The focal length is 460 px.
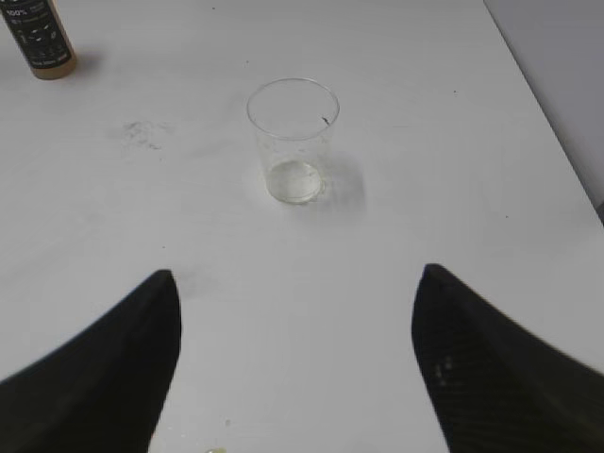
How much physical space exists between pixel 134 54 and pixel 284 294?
0.361m

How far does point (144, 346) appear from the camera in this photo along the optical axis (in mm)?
93

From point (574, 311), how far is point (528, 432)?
0.338 metres

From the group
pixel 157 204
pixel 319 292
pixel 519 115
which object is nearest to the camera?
pixel 319 292

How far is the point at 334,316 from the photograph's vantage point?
35.0cm

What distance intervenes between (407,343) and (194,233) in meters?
0.193

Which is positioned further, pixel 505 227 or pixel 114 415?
pixel 505 227

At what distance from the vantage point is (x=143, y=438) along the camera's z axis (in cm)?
9.5

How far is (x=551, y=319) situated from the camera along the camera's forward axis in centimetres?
35.4

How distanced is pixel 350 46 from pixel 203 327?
0.385 metres

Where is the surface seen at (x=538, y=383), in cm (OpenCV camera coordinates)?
(3.6, 2.7, 7.2)

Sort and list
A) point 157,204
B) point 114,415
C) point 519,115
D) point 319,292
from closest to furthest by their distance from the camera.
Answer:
point 114,415
point 319,292
point 157,204
point 519,115

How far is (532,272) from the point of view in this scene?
378 millimetres

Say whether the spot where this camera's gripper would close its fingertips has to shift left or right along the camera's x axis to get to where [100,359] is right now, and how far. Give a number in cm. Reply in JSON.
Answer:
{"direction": "left", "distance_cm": 3.2}

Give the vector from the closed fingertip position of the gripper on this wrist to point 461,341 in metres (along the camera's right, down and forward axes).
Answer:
(0.033, 0.002, -0.025)

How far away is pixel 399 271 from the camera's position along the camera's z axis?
0.376 meters

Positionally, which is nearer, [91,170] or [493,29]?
[91,170]

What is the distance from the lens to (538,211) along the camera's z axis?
41.6 centimetres

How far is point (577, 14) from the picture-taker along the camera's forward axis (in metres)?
0.478

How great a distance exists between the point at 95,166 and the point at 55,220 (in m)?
0.066

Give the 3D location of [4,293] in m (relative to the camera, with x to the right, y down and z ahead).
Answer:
(-0.228, 0.064, 0.355)

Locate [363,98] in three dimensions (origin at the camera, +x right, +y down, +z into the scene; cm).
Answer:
(6.5, -12.1, 50.8)

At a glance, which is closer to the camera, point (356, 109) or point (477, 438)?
point (477, 438)

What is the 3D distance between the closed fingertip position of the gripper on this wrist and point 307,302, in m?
0.240

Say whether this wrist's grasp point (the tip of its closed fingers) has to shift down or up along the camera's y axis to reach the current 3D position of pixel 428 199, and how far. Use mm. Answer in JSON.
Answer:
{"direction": "up", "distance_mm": 34}

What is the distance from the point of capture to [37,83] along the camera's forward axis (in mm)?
511

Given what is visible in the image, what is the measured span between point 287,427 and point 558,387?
0.263 metres
